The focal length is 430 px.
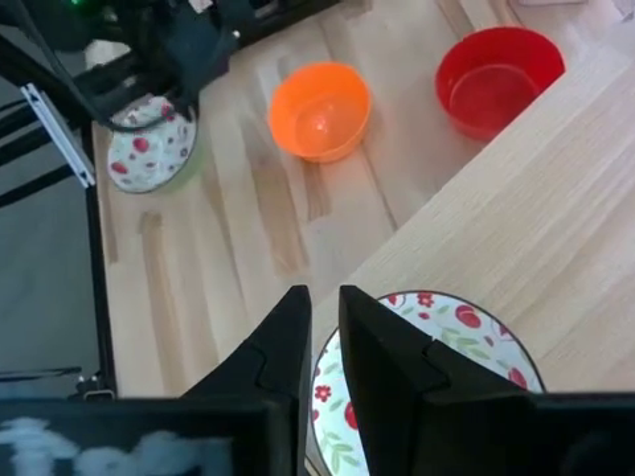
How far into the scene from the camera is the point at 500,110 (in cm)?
46.7

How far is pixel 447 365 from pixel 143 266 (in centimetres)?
53.4

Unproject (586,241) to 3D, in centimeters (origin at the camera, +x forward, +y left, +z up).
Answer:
(28.4, -17.2, -0.2)

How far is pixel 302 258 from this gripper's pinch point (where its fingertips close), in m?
0.380

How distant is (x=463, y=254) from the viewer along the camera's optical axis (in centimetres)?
30.2

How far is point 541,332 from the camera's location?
0.277 metres

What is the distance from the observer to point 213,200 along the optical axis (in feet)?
1.772

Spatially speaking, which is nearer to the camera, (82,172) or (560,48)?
(560,48)

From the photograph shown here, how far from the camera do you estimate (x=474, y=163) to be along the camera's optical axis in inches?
12.48

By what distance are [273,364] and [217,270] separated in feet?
1.514

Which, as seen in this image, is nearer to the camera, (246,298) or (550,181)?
(550,181)

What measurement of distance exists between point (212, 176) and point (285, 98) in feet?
0.446

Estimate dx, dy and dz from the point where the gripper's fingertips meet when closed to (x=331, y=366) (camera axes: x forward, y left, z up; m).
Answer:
(0.135, -0.004, -0.055)

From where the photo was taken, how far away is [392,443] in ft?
0.247

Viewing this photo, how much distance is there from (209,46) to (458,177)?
0.769ft

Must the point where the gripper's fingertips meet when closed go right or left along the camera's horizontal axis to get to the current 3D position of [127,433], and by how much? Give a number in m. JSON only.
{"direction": "left", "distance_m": 0.019}

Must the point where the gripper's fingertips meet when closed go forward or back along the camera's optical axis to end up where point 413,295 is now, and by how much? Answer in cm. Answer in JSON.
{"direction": "forward", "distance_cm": 12.8}

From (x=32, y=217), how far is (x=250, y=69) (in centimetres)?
154.5

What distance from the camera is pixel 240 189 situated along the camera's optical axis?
53.4cm

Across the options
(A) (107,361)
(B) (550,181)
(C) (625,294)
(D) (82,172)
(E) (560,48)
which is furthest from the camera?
(D) (82,172)

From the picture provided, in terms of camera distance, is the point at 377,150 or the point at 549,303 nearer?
the point at 549,303

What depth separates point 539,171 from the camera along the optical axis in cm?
30.3

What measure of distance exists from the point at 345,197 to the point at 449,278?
214mm

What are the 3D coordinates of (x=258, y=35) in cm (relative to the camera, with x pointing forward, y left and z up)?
(58.4, 8.2, 27.9)

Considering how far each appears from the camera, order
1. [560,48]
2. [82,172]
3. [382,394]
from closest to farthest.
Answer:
[382,394]
[560,48]
[82,172]

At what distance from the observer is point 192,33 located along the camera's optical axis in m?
0.354

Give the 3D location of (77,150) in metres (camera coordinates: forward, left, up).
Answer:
(0.592, 0.344, 0.126)
